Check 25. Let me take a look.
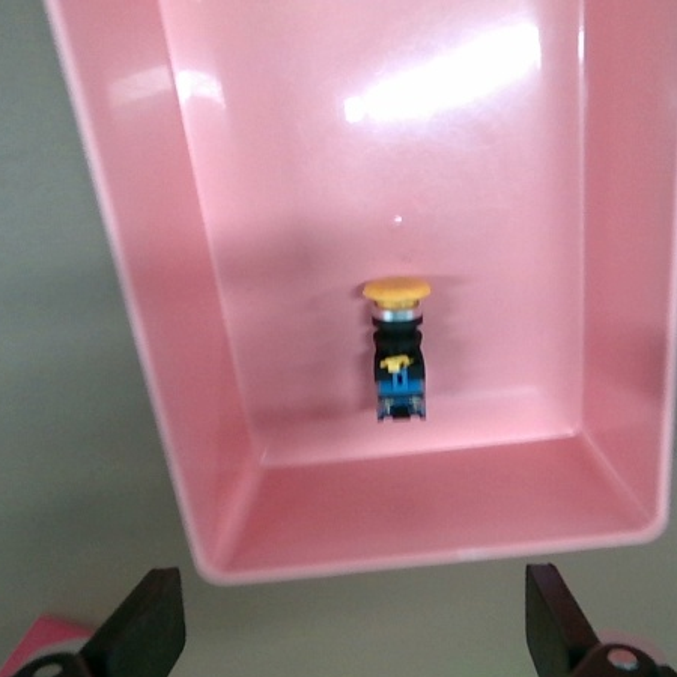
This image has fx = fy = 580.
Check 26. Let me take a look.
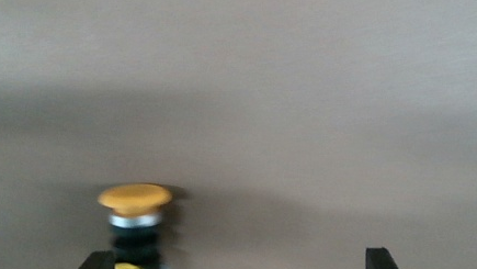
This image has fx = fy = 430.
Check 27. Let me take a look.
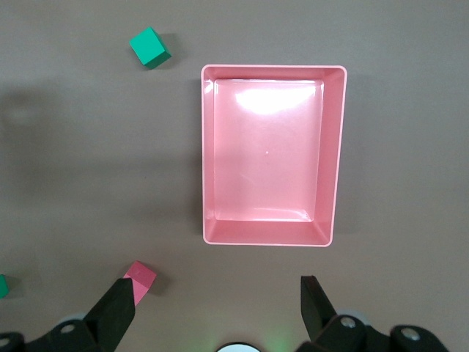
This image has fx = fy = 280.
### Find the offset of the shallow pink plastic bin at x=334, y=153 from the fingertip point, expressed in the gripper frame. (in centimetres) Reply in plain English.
19.1 centimetres right, 6.1 centimetres up and 35.4 centimetres forward in the hand's frame.

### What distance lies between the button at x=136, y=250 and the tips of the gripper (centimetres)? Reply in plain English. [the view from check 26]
12.8 centimetres away.

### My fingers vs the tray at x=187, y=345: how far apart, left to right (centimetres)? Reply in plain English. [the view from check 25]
9.6 centimetres left or so.

